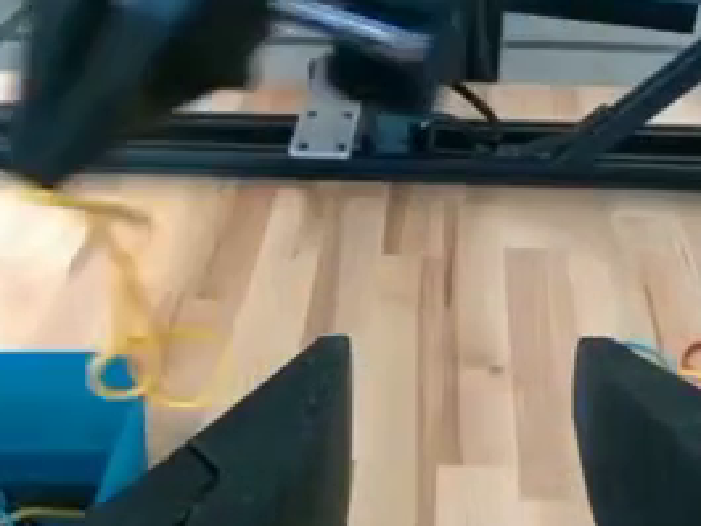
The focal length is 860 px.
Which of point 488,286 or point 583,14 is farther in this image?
point 583,14

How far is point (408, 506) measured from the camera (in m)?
0.445

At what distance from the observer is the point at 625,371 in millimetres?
93

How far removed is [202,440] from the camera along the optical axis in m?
0.077

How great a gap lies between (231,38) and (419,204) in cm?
42.1

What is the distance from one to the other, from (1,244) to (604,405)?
61.5 cm

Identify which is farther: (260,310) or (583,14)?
(583,14)

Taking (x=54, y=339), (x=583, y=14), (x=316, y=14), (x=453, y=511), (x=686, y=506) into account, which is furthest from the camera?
(x=583, y=14)

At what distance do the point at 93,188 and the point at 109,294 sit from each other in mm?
140

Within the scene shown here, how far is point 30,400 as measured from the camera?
18.20 inches

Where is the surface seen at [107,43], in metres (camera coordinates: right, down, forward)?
(-0.066, -0.060, 0.232)

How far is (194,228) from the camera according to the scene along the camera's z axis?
646mm

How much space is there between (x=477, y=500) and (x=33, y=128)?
308mm

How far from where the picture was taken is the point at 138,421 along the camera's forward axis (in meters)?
0.431

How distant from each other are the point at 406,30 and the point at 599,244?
414mm

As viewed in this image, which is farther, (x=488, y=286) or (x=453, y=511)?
(x=488, y=286)

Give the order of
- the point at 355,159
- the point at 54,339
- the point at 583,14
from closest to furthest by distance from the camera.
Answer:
the point at 54,339
the point at 355,159
the point at 583,14

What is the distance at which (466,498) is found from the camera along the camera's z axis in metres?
0.446

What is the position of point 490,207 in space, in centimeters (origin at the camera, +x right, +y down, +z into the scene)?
(10.8, -4.3, 65.4)

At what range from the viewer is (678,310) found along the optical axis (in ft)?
1.821

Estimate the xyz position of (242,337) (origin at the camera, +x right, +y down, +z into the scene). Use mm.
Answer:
(-68, 46, 551)

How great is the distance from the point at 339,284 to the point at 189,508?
524 millimetres

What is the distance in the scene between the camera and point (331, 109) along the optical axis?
0.733 meters
